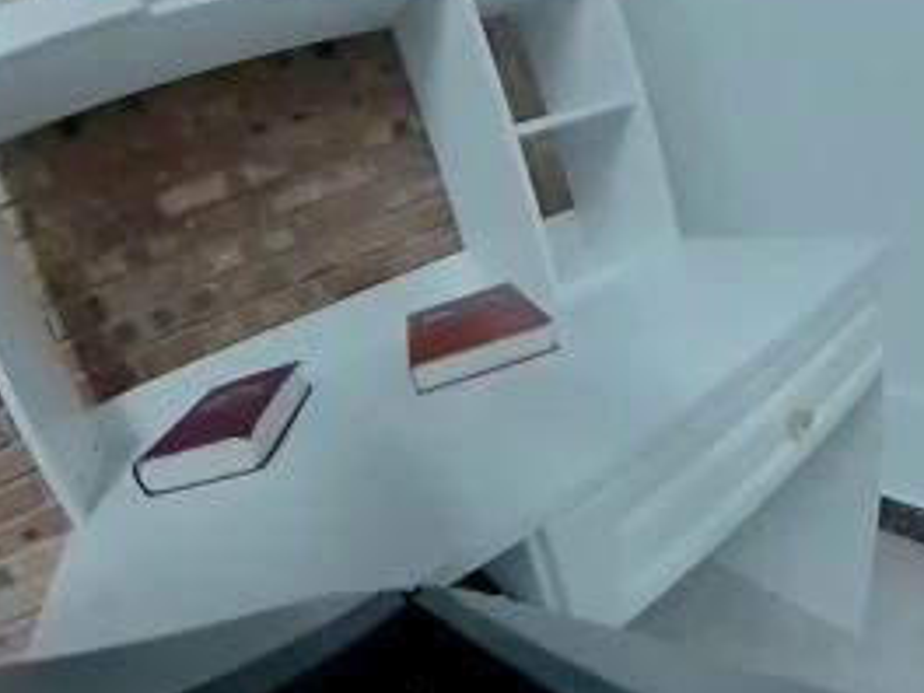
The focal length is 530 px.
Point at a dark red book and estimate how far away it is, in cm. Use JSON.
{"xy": [488, 330], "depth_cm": 61.8}
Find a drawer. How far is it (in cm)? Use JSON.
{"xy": [621, 547], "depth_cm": 37.5}
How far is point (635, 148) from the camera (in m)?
0.84
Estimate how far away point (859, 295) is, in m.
0.51
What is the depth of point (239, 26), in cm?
63.5
